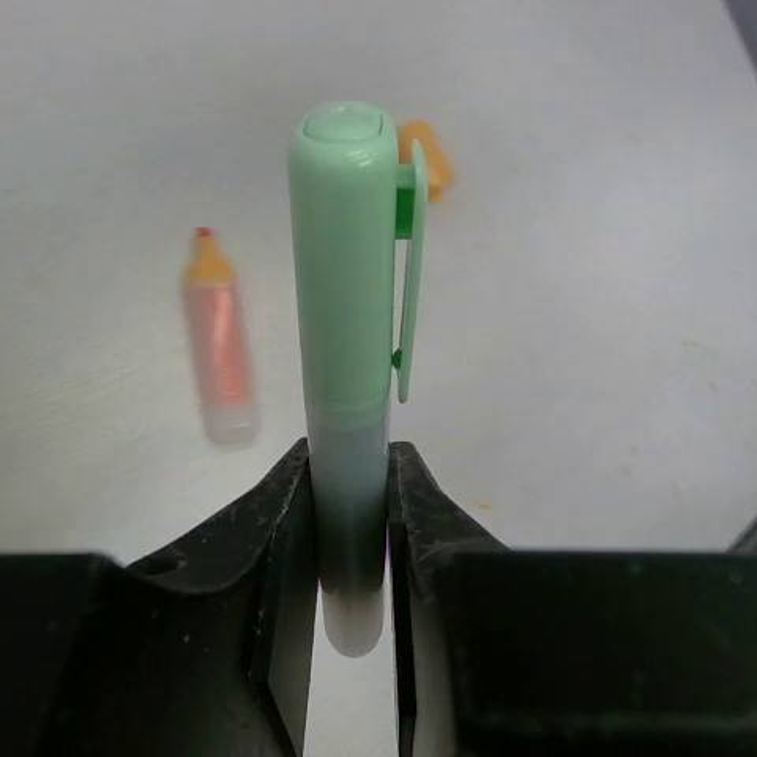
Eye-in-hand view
Please tell me the depth of the orange highlighter at (218, 335) as seen from the camera.
A: 29.4 cm B: 15.5 cm C: 55.9 cm D: 106.2 cm
A: 29.4 cm
Need the orange highlighter at (218, 335)'s length.
A: 10.6 cm B: 2.5 cm C: 5.1 cm D: 1.2 cm
A: 10.6 cm
Tell me if the orange highlighter at (218, 335) is wider than 1 cm.
A: No B: Yes
B: Yes
I want to know how far the green highlighter at (357, 201) is from the short orange-capped pastel stick at (442, 158).
A: 45.3 cm B: 29.9 cm C: 68.6 cm
B: 29.9 cm
